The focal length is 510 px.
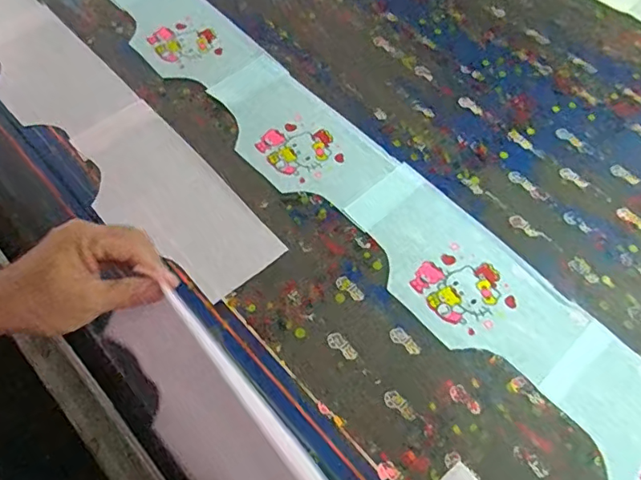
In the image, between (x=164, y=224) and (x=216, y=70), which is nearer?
(x=164, y=224)

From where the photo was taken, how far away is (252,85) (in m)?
0.669

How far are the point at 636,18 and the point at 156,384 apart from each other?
2.737ft

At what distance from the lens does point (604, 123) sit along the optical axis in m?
0.683

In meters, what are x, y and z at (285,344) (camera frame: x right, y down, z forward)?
(-0.036, 0.104, 0.509)

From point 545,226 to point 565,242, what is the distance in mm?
27

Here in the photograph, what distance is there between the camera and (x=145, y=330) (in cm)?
44.5

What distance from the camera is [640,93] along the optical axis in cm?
70.9

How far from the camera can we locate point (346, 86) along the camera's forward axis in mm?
683

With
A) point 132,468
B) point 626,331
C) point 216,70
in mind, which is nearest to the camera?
point 132,468

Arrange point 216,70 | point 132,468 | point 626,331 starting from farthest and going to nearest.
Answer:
point 216,70 > point 626,331 > point 132,468

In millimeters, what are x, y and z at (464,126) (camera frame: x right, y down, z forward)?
(181, -144, 663)

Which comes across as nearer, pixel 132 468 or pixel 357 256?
pixel 132 468

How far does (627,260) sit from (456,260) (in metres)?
0.188

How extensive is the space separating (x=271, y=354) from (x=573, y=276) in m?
0.333

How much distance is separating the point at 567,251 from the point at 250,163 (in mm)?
372

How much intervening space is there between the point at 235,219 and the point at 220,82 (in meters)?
0.211

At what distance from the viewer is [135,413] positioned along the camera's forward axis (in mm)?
452

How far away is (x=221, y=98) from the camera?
659 mm

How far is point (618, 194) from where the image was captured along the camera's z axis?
2.065 feet

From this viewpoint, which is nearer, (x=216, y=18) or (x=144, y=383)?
(x=144, y=383)

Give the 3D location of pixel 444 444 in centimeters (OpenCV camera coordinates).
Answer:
(11.2, 18.7, 47.7)

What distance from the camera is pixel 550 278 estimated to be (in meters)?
0.566
